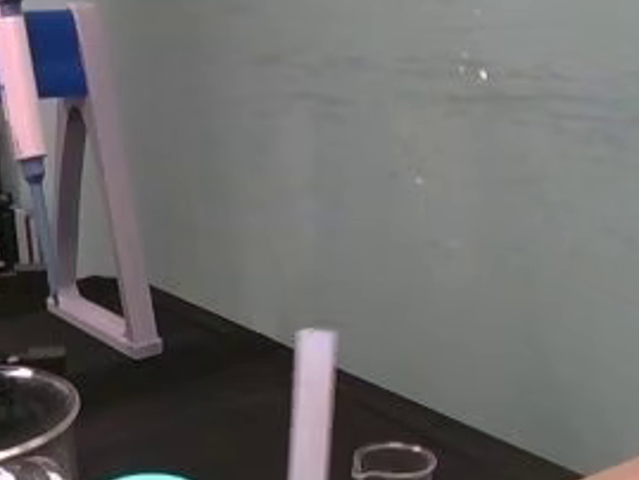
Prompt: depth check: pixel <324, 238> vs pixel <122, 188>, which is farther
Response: pixel <324, 238>

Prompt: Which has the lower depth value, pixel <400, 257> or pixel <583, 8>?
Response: pixel <583, 8>

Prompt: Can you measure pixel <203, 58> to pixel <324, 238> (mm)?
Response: about 326 millimetres

